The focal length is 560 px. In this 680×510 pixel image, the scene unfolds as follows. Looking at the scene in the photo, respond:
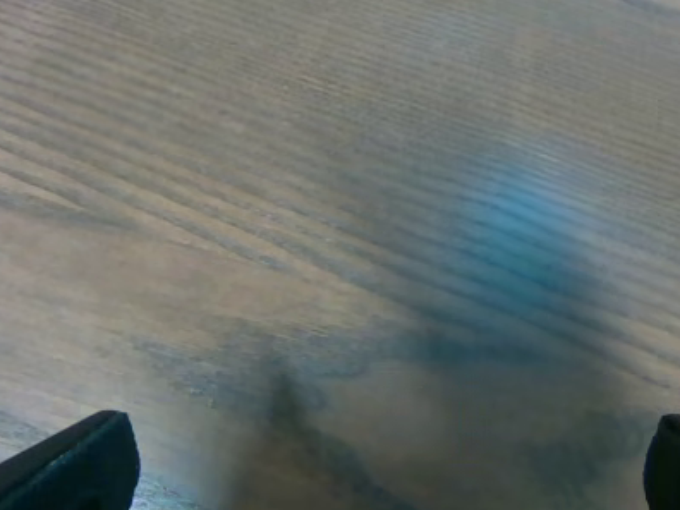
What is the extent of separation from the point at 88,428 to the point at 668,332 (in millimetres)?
180

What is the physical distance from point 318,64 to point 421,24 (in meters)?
0.05

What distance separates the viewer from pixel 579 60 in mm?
232

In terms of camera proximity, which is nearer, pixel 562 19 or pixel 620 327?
pixel 620 327

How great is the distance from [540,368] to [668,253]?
71 millimetres

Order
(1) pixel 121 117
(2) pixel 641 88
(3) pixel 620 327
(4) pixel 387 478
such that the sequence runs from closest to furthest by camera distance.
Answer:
(4) pixel 387 478 < (3) pixel 620 327 < (1) pixel 121 117 < (2) pixel 641 88

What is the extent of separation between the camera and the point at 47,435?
6.46 inches

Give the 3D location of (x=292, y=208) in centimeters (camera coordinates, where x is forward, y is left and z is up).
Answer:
(19.6, 1.6, 1.6)

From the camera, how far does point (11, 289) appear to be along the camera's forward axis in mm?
180

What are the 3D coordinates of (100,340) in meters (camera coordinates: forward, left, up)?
(0.175, 0.072, -0.026)

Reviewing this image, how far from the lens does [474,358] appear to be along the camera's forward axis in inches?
7.01

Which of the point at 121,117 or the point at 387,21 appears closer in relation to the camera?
the point at 121,117

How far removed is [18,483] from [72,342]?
0.360ft

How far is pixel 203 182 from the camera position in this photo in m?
0.20

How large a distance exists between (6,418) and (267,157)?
0.370ft

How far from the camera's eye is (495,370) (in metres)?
0.18

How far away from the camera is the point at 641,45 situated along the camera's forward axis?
9.39 inches

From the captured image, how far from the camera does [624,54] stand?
0.23 meters

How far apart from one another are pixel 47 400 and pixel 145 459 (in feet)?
0.11

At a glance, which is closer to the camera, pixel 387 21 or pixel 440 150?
pixel 440 150

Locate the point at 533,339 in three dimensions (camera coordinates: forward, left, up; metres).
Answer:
(0.181, -0.065, -0.028)

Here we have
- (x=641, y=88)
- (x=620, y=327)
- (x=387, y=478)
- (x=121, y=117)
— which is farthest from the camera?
(x=641, y=88)

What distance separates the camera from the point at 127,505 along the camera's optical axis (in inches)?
3.87
